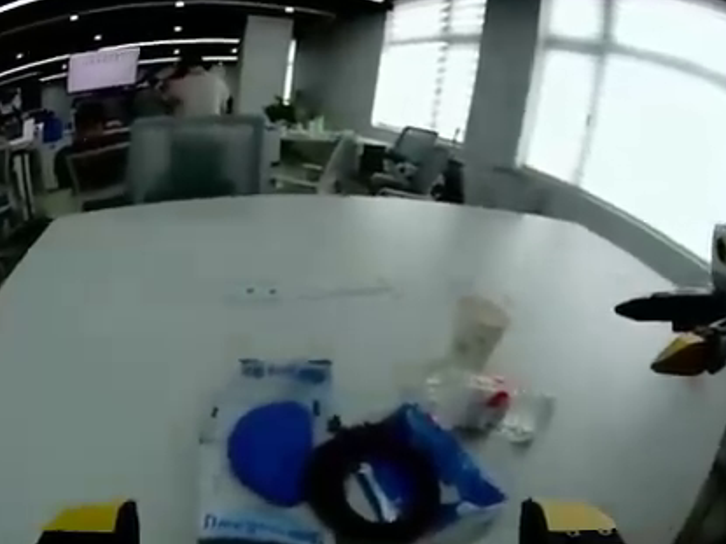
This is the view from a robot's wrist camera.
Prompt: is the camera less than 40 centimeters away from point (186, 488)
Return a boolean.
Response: True

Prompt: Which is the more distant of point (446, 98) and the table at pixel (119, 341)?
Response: Point (446, 98).

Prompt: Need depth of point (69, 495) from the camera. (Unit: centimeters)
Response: 21.2 centimeters.

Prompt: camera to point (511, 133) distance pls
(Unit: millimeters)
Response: 2631 millimeters.

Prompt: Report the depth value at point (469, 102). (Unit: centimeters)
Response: 294.2 centimeters.

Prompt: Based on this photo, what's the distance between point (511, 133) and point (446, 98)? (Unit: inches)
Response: 35.4 inches.

